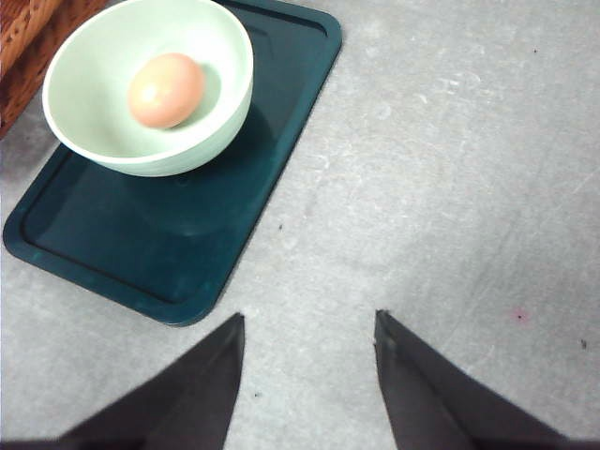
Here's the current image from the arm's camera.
To pick up the egg, how wide is it across? Use metres. Digits only.
Answer: 0.057
